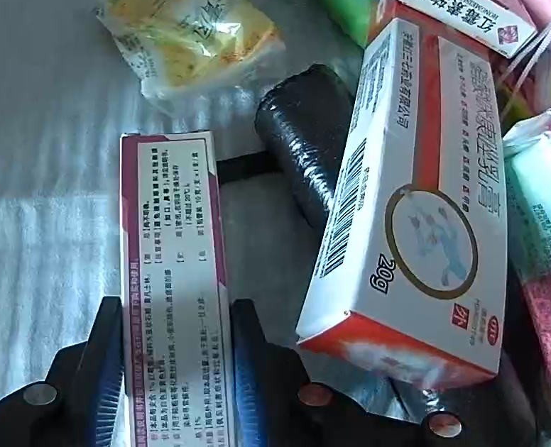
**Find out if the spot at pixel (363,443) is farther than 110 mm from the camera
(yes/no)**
No

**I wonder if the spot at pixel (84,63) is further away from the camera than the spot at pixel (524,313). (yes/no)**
Yes

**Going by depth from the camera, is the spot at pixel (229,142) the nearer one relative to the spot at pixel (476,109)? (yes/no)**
No

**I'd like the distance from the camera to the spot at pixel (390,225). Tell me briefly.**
Roughly 83 mm from the viewpoint.

